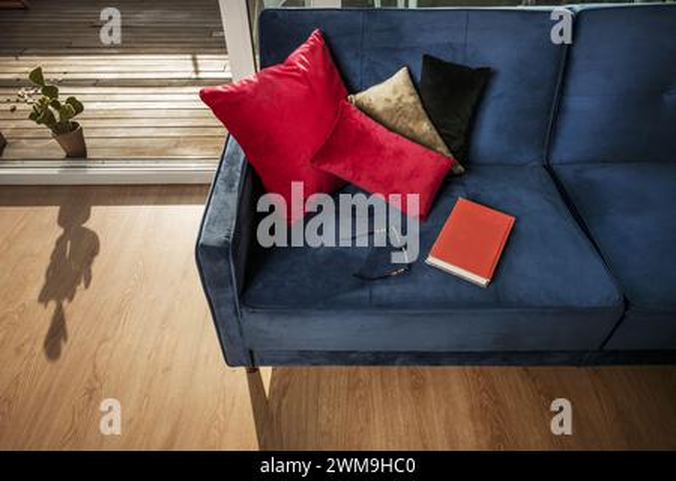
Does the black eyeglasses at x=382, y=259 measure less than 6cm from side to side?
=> no
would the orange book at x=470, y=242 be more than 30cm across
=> no
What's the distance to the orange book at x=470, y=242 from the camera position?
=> 129.4cm
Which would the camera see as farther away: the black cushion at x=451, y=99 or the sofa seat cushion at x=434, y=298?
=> the black cushion
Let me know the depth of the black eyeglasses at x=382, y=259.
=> 129.9cm
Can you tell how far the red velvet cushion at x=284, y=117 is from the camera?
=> 129.5cm
